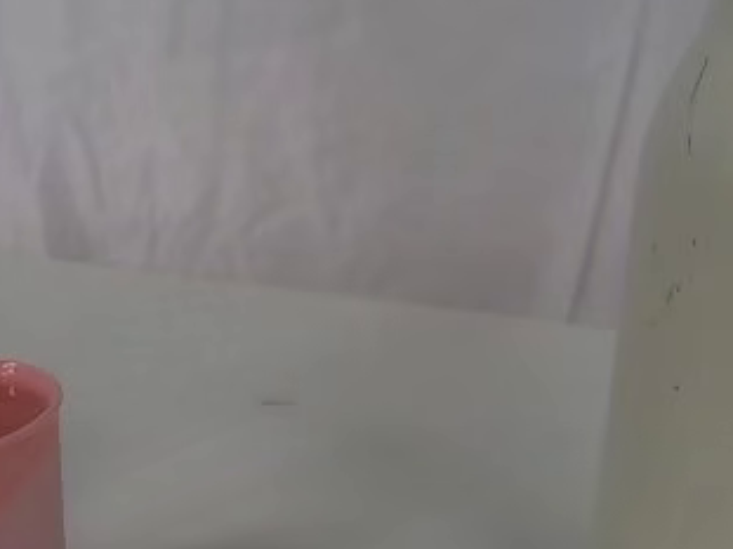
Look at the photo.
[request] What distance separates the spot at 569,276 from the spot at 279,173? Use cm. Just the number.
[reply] 22
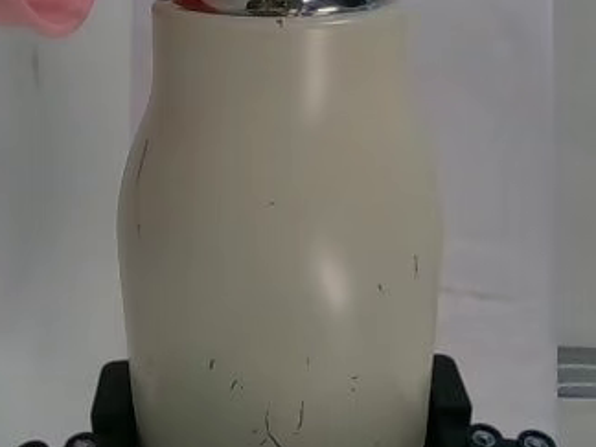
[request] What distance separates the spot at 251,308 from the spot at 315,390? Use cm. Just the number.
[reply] 2
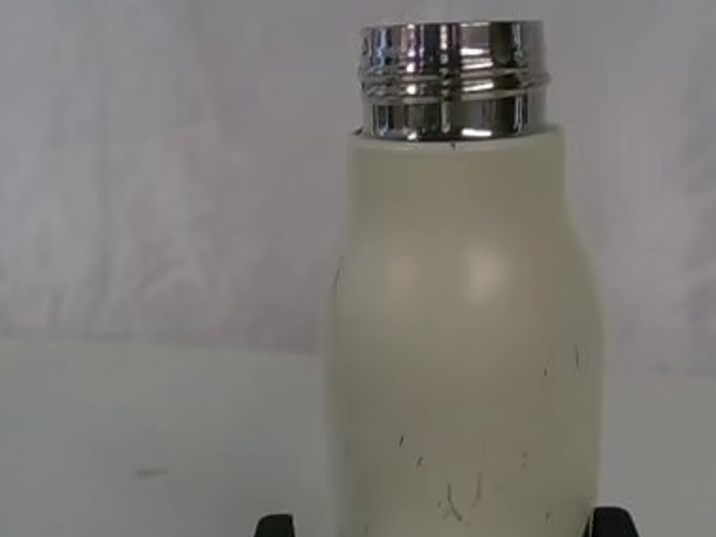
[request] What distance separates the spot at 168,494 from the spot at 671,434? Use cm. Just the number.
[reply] 28
